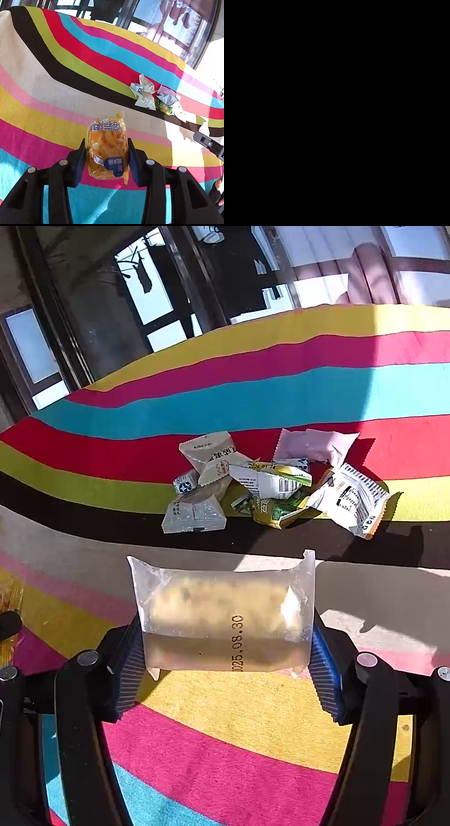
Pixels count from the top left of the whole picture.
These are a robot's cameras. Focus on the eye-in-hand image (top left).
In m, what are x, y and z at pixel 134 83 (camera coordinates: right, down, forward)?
(0.061, -0.077, 0.291)

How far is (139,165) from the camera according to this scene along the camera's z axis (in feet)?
0.238

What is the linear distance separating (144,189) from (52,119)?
169mm

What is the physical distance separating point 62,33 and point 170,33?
2.399ft

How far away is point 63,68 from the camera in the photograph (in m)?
0.217

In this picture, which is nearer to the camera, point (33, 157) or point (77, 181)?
point (77, 181)

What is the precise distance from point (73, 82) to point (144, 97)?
16.9 cm

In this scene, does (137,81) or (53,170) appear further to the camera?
(137,81)

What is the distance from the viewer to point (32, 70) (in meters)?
0.155

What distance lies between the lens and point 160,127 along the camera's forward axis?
0.237m

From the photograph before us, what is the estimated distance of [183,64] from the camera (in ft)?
1.188

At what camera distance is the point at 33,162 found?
9.7cm

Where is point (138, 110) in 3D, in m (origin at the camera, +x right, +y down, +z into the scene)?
(0.061, -0.004, 0.252)

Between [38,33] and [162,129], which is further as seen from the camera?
[162,129]

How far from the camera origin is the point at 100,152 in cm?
8.6

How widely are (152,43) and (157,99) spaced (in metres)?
0.209

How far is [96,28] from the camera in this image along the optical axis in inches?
11.75

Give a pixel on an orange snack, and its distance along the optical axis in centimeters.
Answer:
(106, 148), 8.7 centimeters
